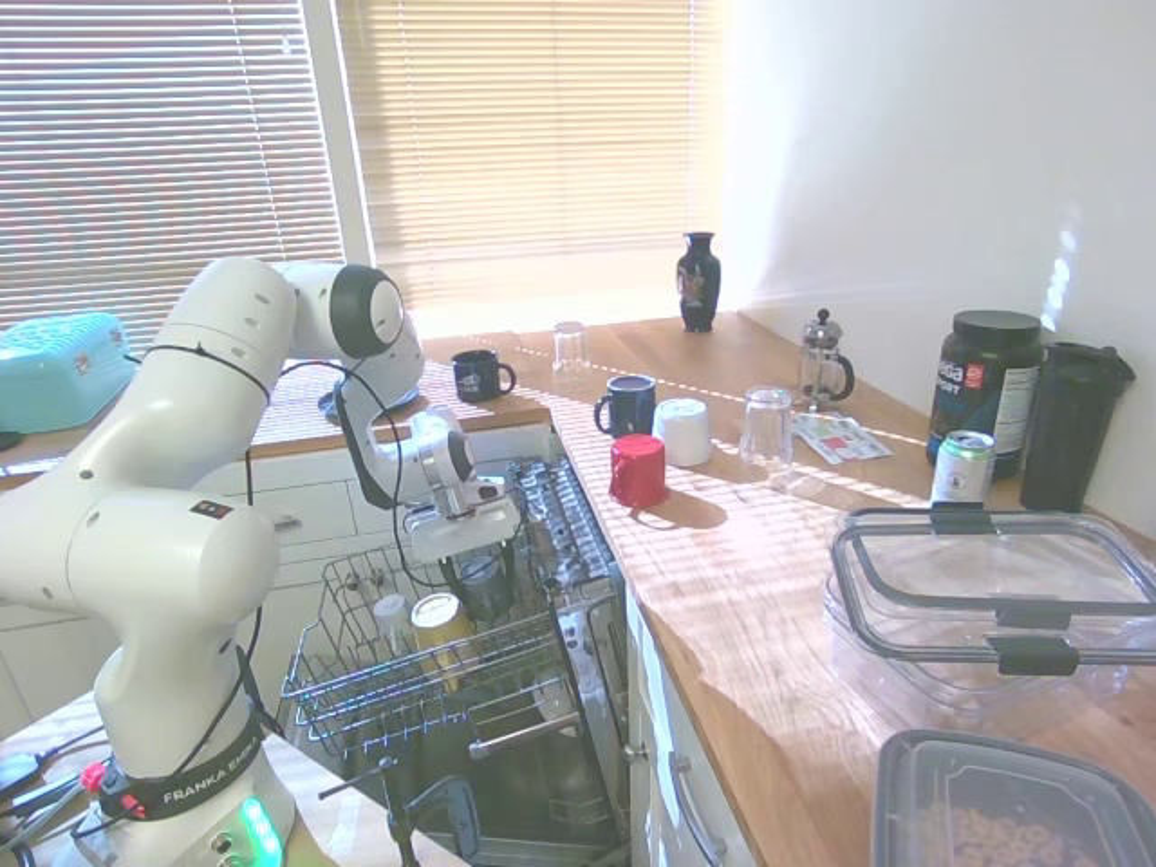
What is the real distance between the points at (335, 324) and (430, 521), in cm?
55.6
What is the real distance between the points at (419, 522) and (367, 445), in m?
0.233
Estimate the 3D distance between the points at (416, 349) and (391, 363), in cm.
4.5
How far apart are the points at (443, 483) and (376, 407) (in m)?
0.190
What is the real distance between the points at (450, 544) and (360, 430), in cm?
31.1
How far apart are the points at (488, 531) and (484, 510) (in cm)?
4.0
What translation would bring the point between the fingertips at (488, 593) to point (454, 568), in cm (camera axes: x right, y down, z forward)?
-5.8, -4.9, -2.1
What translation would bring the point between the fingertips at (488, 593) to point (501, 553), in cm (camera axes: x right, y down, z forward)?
2.5, -7.5, -2.1
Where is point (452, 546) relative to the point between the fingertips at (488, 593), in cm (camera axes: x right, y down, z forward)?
-5.9, -9.0, -3.4
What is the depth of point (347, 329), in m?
0.740
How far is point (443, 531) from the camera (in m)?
1.232
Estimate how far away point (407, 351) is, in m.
0.926
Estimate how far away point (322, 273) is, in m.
0.749
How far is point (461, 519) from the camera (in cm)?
123.0
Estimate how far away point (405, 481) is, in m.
1.093
